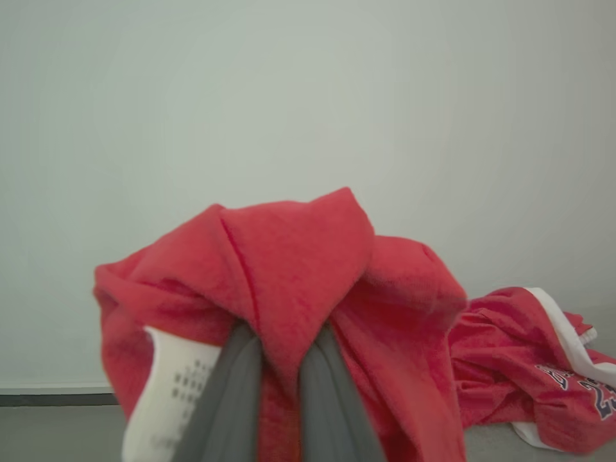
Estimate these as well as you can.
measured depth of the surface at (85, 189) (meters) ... 0.595
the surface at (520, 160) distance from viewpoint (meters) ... 0.617
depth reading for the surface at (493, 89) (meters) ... 0.583
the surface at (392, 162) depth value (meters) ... 0.611
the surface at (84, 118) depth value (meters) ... 0.563
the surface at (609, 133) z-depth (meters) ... 0.608
